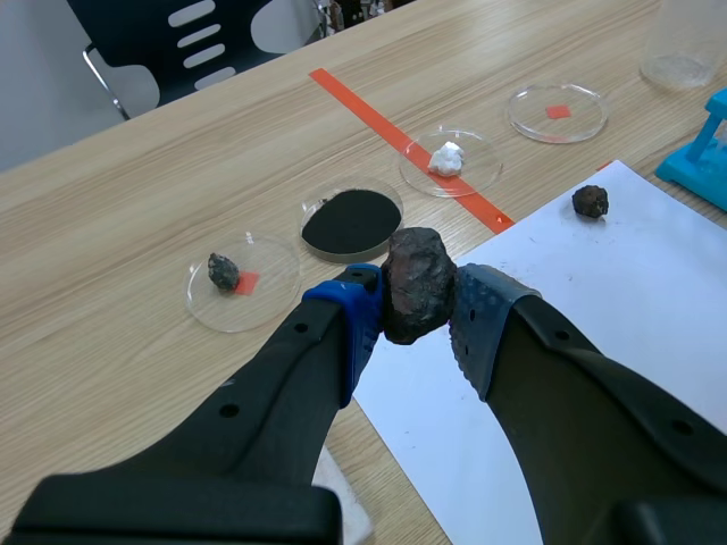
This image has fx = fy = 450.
what's the real distance the dark mineral @ [419, 278] to the surface at [635, 181]
321 millimetres
Along the viewing direction, how far away is the dark mineral @ [419, 278]?
137 millimetres
From where the camera stands, is the surface at [669, 165] or the tabletop @ [126, 204] closer?
the surface at [669, 165]
At what distance from the camera does the surface at [390, 401] appear?
280 millimetres
